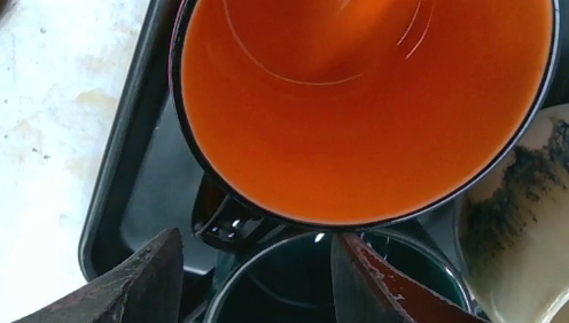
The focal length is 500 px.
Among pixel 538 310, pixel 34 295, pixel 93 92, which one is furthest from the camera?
pixel 34 295

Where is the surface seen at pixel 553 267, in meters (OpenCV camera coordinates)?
(0.082, 0.032, 0.152)

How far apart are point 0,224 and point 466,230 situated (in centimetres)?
21.5

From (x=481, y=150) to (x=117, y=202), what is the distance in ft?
0.52

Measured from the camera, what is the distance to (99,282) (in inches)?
3.87

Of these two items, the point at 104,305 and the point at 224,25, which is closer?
the point at 104,305

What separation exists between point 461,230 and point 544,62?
0.300ft

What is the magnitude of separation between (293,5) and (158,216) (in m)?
0.12

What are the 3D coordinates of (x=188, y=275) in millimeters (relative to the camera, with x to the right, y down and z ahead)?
(-50, 59, 257)

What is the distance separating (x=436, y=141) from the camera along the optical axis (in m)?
0.15

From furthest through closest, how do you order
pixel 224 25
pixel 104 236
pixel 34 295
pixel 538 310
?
pixel 34 295 > pixel 104 236 > pixel 224 25 > pixel 538 310

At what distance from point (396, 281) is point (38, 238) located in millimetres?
207

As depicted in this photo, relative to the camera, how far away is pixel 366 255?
0.12 meters

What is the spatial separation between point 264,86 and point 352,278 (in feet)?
0.30

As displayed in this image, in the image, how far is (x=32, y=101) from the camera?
0.20 metres

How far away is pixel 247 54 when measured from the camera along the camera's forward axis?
7.30 inches

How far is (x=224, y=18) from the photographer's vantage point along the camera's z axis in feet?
0.57

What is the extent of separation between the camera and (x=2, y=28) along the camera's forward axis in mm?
186

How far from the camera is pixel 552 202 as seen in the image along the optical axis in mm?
162

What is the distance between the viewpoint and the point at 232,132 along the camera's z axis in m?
0.14

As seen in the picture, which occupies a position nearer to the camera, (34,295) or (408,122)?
(408,122)

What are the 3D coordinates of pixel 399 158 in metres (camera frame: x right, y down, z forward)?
(0.035, -0.001, 0.151)

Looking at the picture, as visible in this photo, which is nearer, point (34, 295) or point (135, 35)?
point (135, 35)
